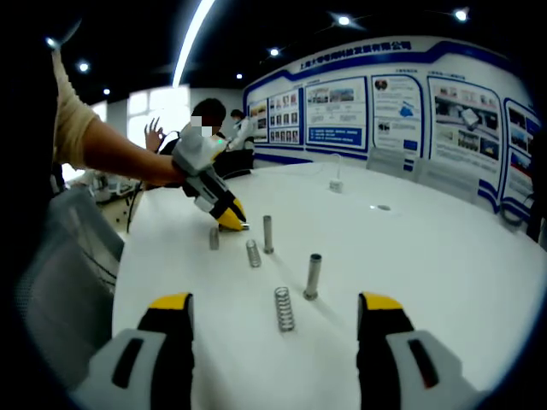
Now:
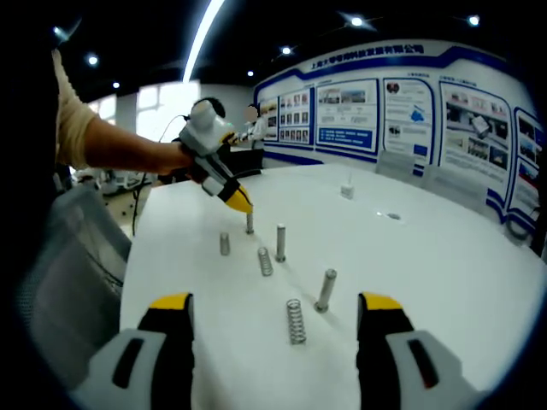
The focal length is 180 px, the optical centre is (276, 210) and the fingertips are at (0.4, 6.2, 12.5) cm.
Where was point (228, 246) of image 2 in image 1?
[218, 241]
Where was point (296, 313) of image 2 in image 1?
[284, 300]
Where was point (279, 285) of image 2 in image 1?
[267, 276]
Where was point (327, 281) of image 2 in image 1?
[313, 267]
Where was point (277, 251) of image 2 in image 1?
[265, 243]
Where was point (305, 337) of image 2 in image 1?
[294, 325]
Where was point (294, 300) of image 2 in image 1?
[282, 287]
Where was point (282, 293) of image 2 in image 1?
[270, 282]
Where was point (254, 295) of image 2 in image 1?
[243, 287]
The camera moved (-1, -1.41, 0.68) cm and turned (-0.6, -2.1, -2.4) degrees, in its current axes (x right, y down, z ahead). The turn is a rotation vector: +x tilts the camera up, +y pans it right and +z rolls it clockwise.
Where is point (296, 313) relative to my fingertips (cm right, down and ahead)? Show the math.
Match in image 1: (284, 300)
Lens distortion: too large to triangulate
Depth by eye ≈ 17.0 cm
Right of the camera ≈ 2.1 cm
Down from the camera ≈ 10.9 cm
Offset = (right, down, depth) − fingertips = (2.1, 10.9, 17.0) − (0.4, 6.2, 12.5) = (1.7, 4.7, 4.5) cm
Between the fingers? no
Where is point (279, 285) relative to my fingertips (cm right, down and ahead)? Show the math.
Match in image 1: (267, 276)
Lens distortion: too large to triangulate
Depth by eye ≈ 21.8 cm
Right of the camera ≈ 0.3 cm
Down from the camera ≈ 9.6 cm
Offset = (right, down, depth) − fingertips = (0.3, 9.6, 21.8) − (0.4, 6.2, 12.5) = (-0.1, 3.4, 9.3) cm
Between the fingers? no
